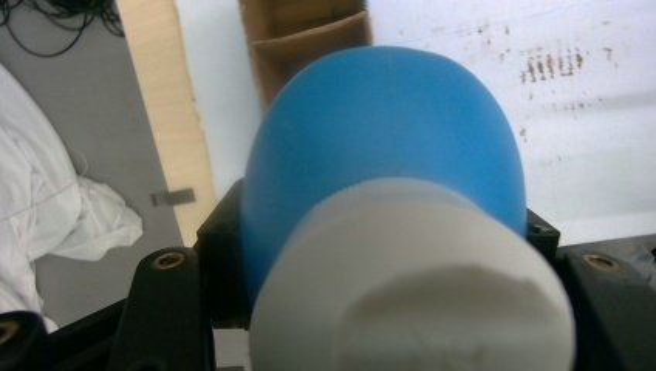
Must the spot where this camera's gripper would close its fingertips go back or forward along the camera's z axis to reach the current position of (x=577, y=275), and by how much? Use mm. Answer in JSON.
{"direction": "back", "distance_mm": 36}

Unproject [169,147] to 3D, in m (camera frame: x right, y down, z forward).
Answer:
(-0.231, -0.056, 0.486)

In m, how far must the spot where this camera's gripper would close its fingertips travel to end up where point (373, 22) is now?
0.367

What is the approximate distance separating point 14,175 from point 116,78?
470 millimetres

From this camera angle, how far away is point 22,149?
45.06 inches

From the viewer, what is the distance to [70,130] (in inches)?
47.79

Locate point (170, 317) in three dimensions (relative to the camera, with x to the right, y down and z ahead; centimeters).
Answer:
(-3.2, 2.7, 6.7)

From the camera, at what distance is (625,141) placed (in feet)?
1.376

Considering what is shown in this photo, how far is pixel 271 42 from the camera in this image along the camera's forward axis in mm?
272

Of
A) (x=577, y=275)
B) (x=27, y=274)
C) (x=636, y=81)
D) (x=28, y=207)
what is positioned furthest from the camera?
(x=27, y=274)

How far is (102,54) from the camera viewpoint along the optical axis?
1160mm

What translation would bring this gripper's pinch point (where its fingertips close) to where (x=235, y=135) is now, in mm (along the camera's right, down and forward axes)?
(-136, -77, 346)

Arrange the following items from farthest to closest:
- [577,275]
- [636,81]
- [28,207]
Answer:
[28,207] > [636,81] > [577,275]

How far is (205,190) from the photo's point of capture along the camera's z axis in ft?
1.633

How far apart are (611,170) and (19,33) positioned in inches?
66.39

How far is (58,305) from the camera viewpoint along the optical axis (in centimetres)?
136.2

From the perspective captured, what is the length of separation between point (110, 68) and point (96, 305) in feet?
3.055

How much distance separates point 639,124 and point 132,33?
0.668m

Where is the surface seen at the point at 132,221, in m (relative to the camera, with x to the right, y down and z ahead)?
(-0.742, 0.136, 1.263)

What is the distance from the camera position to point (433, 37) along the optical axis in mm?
410

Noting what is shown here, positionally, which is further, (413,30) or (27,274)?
(27,274)

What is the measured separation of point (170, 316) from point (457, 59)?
0.436 meters

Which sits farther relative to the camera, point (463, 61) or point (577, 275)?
point (463, 61)

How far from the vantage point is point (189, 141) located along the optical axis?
1.578 ft

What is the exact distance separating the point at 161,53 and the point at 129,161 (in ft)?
3.040

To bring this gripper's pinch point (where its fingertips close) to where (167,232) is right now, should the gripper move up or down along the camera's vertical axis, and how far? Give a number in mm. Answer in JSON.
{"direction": "down", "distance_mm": 171}
